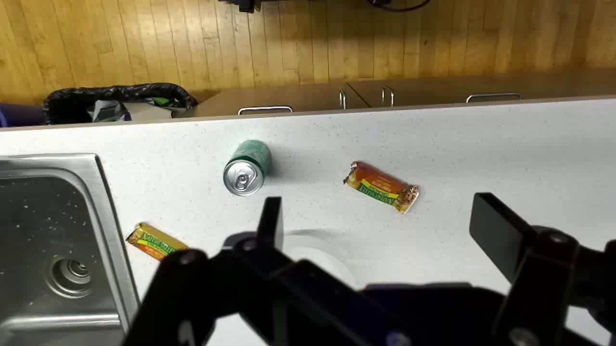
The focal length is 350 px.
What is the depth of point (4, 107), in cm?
95.5
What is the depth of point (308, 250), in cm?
57.9
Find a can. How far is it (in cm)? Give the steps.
Position in the image: (247, 168)
Endpoints: (229, 161), (266, 175)
Size in the image = sqrt((266 - 229)^2 + (175 - 161)^2) = 40 px
Real size: about 5.3 cm
Depth = focal length * real size / size in the image = 350 * 5.3 / 40 = 46.4 cm
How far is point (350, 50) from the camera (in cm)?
133.2
